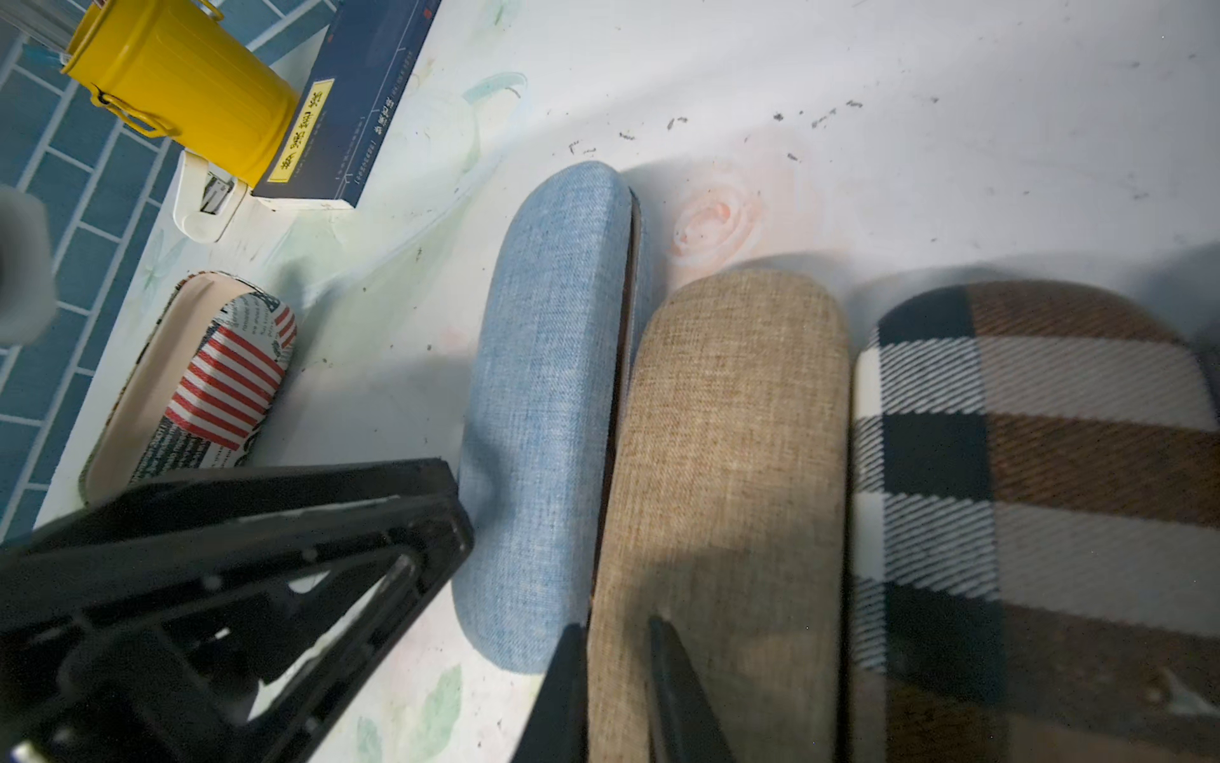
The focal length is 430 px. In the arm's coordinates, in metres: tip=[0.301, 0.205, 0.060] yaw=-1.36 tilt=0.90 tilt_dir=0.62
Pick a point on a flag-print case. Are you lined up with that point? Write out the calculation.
Flag-print case: pixel (218, 390)
Where the gripper would land if lowered straight down: (629, 630)
Error right in the picture: about -0.239 m
Error up in the picture: about 0.091 m
Picture right, in the arm's axes = (cos(yaw), sin(yaw)) = (cos(-1.36), sin(-1.36)) = (0.209, -0.978)
Picture up, in the arm's axes = (-sin(yaw), cos(yaw)) = (0.978, 0.209)
Move = error right * picture right + error up * picture up = -0.239 * (0.209, -0.978) + 0.091 * (0.978, 0.209) = (0.039, 0.253) m
Target = tip + move = (0.301, 0.205) + (0.039, 0.253) = (0.340, 0.458) m
Distance to move = sqrt(0.039^2 + 0.253^2) = 0.256 m
Lined up (within 0.02 m)? 0.256 >= 0.02, so no
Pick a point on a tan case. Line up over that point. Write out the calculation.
Tan case: pixel (732, 430)
Where the gripper would land if lowered straight down: (629, 630)
Error right in the picture: about 0.027 m
Error up in the picture: about 0.044 m
Picture right, in the arm's axes = (cos(yaw), sin(yaw)) = (cos(-1.36), sin(-1.36)) = (0.209, -0.978)
Picture up, in the arm's axes = (-sin(yaw), cos(yaw)) = (0.978, 0.209)
Move = error right * picture right + error up * picture up = 0.027 * (0.209, -0.978) + 0.044 * (0.978, 0.209) = (0.049, -0.017) m
Target = tip + move = (0.301, 0.205) + (0.049, -0.017) = (0.350, 0.188) m
Distance to move = sqrt(0.049^2 + (-0.017)^2) = 0.052 m
Lined up to begin with (within 0.02 m)? 0.052 >= 0.02, so no
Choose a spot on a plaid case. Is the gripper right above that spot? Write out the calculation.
Plaid case: pixel (1030, 463)
Where the gripper would land if lowered straight down: (629, 630)
Error right in the picture: about 0.084 m
Error up in the picture: about 0.033 m
Picture right, in the arm's axes = (cos(yaw), sin(yaw)) = (cos(-1.36), sin(-1.36)) = (0.209, -0.978)
Picture up, in the arm's axes = (-sin(yaw), cos(yaw)) = (0.978, 0.209)
Move = error right * picture right + error up * picture up = 0.084 * (0.209, -0.978) + 0.033 * (0.978, 0.209) = (0.050, -0.075) m
Target = tip + move = (0.301, 0.205) + (0.050, -0.075) = (0.351, 0.130) m
Distance to move = sqrt(0.050^2 + (-0.075)^2) = 0.090 m
Lined up (within 0.02 m)? 0.090 >= 0.02, so no
